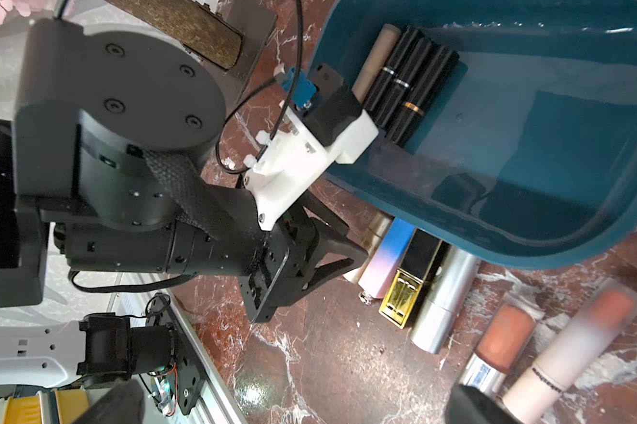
How far does the TCP still need to travel forward to reach the level of the teal storage box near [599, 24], in centimetres? Answer: 16.9 centimeters
lateral/vertical alignment correction for the teal storage box
Report lengths in centimetres. Answer: right by 19.0 centimeters; up by 9.6 centimeters
What is the distance between the camera and the beige tube near [615, 304], in centimetres? Answer: 17.1 centimeters
What's the lateral misalignment of the beige tube near [615, 304] relative to the jaws, in centimetres? Answer: right by 17.0 centimeters
